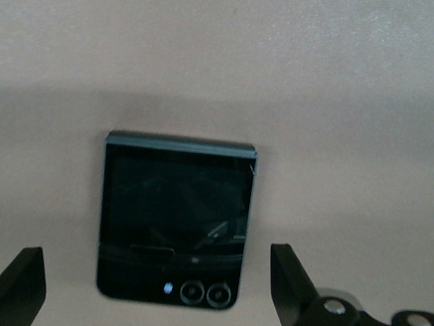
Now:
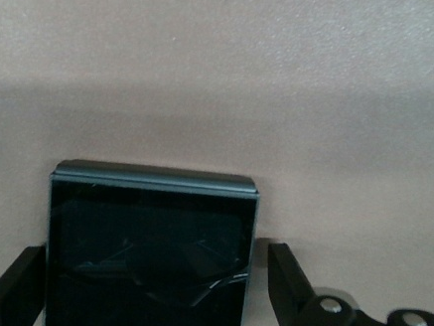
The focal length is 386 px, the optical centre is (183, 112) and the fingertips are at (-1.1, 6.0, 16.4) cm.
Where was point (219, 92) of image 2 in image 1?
[229, 81]
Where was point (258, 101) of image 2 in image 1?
[258, 88]
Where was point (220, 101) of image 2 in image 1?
[230, 88]
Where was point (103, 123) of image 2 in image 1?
[141, 103]
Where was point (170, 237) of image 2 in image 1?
[192, 188]
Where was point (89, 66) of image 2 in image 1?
[131, 60]
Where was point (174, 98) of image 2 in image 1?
[195, 85]
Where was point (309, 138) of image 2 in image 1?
[297, 116]
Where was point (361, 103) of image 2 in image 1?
[336, 90]
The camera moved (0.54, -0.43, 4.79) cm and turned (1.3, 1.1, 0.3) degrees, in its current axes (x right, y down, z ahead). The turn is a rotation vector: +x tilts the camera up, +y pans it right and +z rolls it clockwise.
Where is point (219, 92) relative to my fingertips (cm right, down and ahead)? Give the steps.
In image 1: (229, 81)
Lens distortion: small
With the camera's turn undone = (229, 81) rotated by (-1.3, -1.1, -0.3) degrees = (221, 90)
Shift in x = 221 − 219 = 2 px, too small to triangulate
Depth ≈ 14.4 cm
Right of the camera = (x − centre x) × depth ÷ focal length = (219 − 183) × 14.4 ÷ 386 = 1.3 cm
Down from the camera = (y − centre y) × depth ÷ focal length = (92 − 112) × 14.4 ÷ 386 = -0.7 cm
Offset = (right, down, depth) − fingertips = (1.3, -0.7, 14.4) − (-1.1, 6.0, 16.4) = (2.4, -6.7, -2.0) cm
Between the fingers? no
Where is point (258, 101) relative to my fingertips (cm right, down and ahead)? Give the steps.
In image 1: (258, 88)
Lens distortion: small
With the camera's turn undone = (258, 88) rotated by (-1.3, -1.1, -0.3) degrees = (250, 96)
Shift in x = 250 − 258 = -8 px, too small to triangulate
Depth ≈ 14.5 cm
Right of the camera = (x − centre x) × depth ÷ focal length = (258 − 183) × 14.5 ÷ 386 = 2.8 cm
Down from the camera = (y − centre y) × depth ÷ focal length = (101 − 112) × 14.5 ÷ 386 = -0.4 cm
Offset = (right, down, depth) − fingertips = (2.8, -0.4, 14.5) − (-1.1, 6.0, 16.4) = (3.9, -6.4, -1.9) cm
Between the fingers? no
